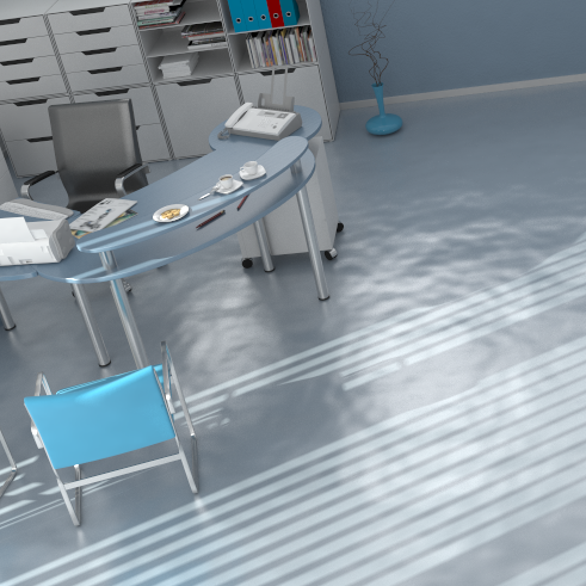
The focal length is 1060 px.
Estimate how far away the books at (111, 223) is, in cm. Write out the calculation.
Endpoints: (72, 234), (137, 212)
Physical size: about 32.4 cm
Size in pixels = sqrt((137 - 72)^2 + (234 - 212)^2) = 69 px
Distance = focal length * physical size / size in pixels = 1060 * 32.4 / 69 = 497.7 cm
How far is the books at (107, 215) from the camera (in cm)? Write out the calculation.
Endpoints: (69, 227), (136, 202)
Physical size: about 34.4 cm
Size in pixels = sqrt((136 - 69)^2 + (227 - 202)^2) = 72 px
Distance = focal length * physical size / size in pixels = 1060 * 34.4 / 72 = 506.4 cm
